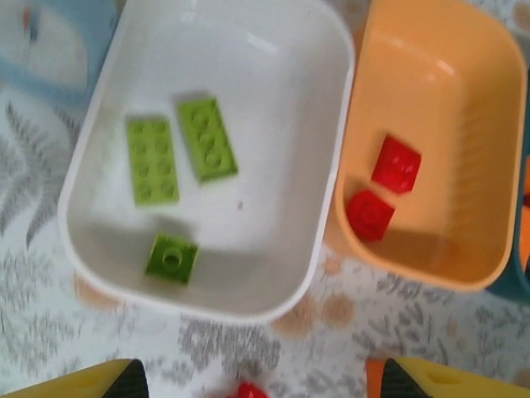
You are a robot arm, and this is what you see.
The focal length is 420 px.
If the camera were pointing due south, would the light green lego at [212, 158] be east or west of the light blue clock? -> west
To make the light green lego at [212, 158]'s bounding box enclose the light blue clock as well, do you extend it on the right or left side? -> left
